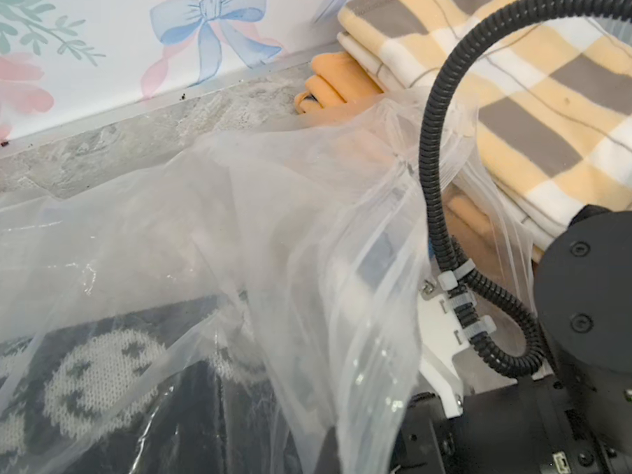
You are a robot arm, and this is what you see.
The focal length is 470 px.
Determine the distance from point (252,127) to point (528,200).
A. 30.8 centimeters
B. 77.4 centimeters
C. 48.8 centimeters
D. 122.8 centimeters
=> A.
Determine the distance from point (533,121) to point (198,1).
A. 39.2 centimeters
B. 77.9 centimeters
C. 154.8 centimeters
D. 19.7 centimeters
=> A.
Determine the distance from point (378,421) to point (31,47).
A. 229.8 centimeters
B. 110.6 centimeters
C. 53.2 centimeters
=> C.
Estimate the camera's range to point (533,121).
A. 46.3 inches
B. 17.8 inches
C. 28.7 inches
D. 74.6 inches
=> B.
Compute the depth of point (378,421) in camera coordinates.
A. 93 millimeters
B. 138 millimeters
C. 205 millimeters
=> A.
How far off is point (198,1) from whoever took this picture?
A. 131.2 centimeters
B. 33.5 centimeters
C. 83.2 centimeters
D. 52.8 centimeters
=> D.
